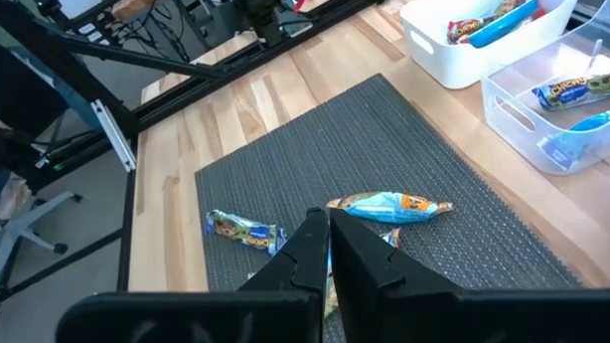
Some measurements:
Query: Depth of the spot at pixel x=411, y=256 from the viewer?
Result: The spot at pixel x=411, y=256 lies at roughly 0.347 meters from the camera.
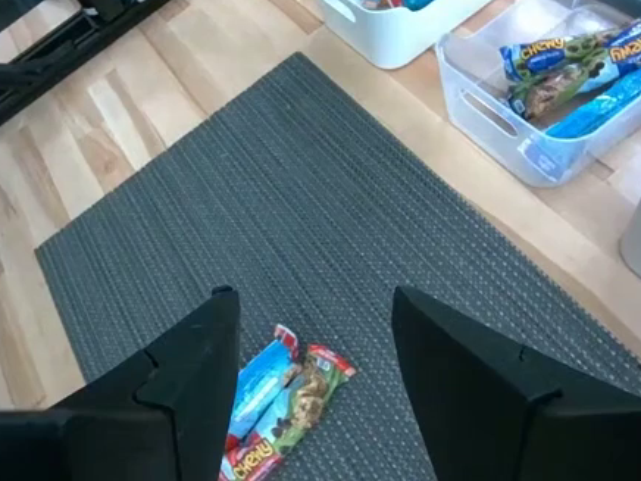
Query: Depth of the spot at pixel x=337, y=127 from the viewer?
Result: The spot at pixel x=337, y=127 lies at roughly 0.463 meters from the camera.
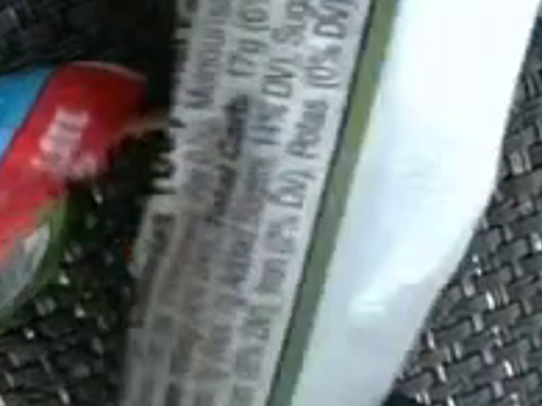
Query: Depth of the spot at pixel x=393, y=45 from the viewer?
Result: The spot at pixel x=393, y=45 lies at roughly 0.072 meters from the camera.
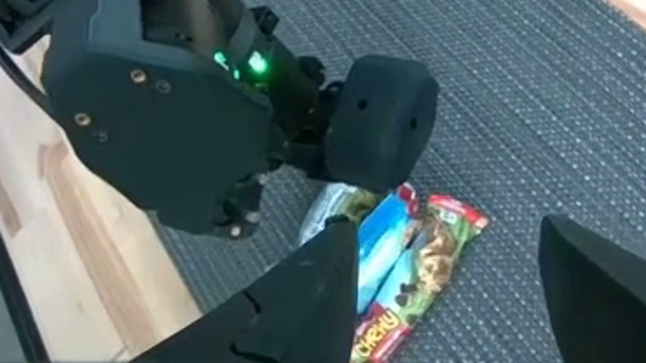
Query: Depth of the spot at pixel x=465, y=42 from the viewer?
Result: The spot at pixel x=465, y=42 lies at roughly 0.384 meters from the camera.
